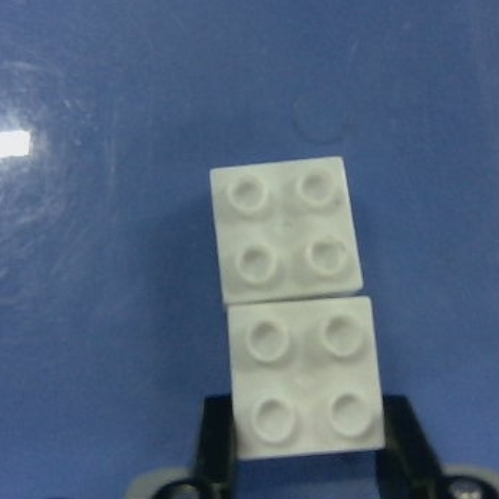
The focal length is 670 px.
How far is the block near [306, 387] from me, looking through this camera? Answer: Close to 5.6 inches.
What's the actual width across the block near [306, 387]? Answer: Just about 1.2 inches.
